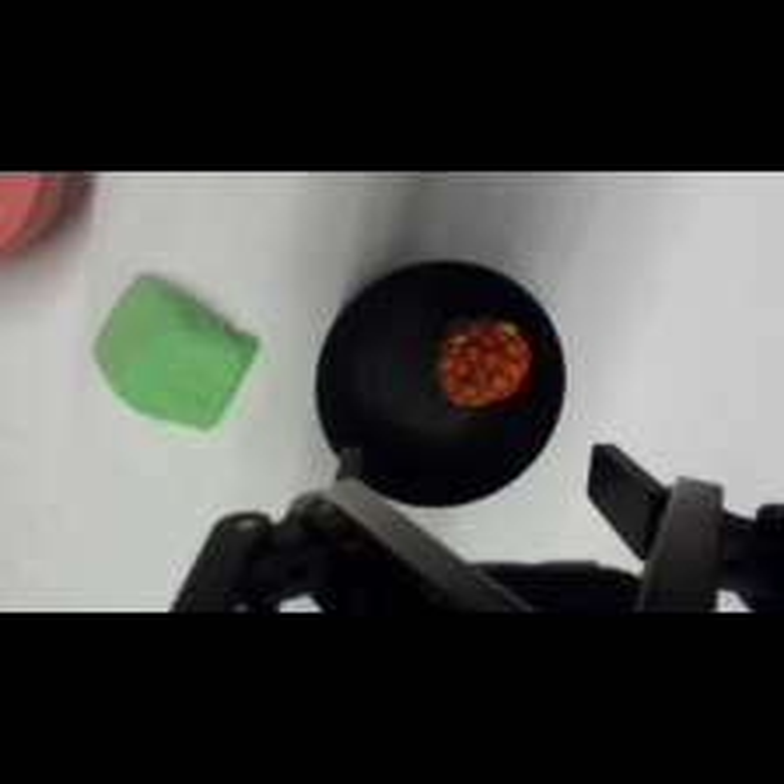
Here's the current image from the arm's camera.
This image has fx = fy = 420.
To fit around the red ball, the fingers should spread 7 centimetres.
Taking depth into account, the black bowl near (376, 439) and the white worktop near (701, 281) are 30 centimetres apart.
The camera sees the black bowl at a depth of 34 centimetres.
